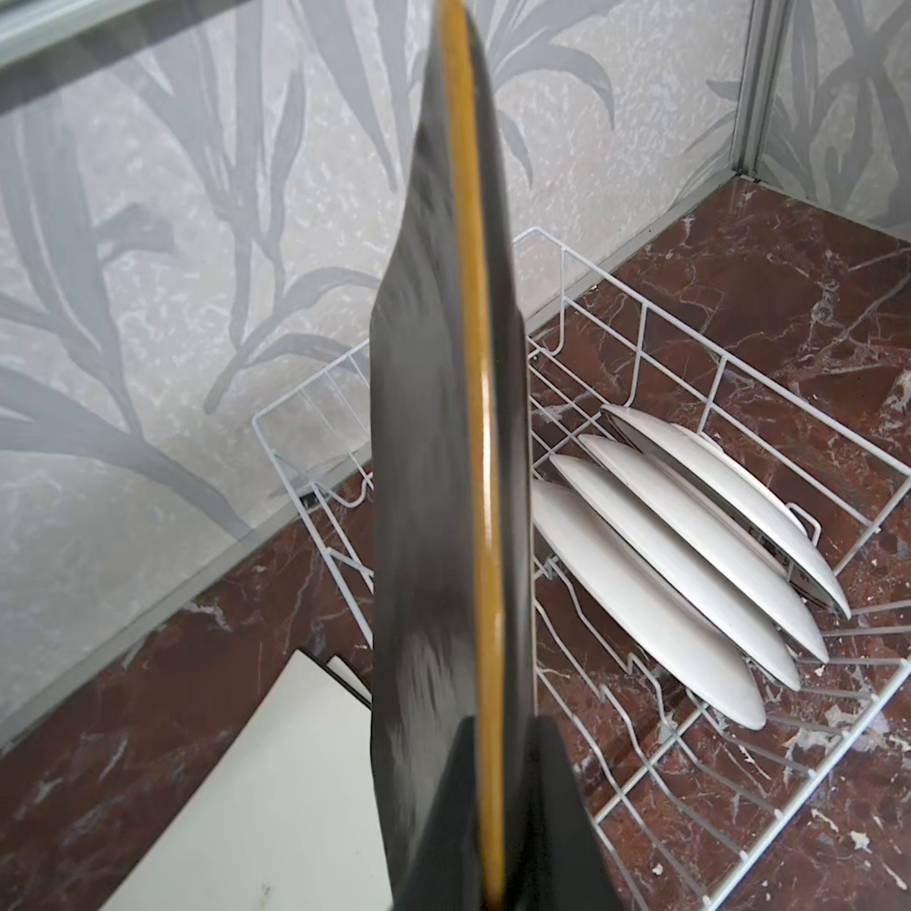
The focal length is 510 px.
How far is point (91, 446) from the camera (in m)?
0.41
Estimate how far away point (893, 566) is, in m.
0.41
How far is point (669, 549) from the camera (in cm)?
25.5
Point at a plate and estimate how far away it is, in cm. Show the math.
Location: (624, 583)
Endpoints: (623, 628), (667, 582)
Apparent size = sqrt((667 - 623)^2 + (628 - 582)^2) = 64 px
Physical size ≈ 3.1 cm
Depth = focal length * physical size / apparent size = 510 * 3.1 / 64 = 24.7 cm
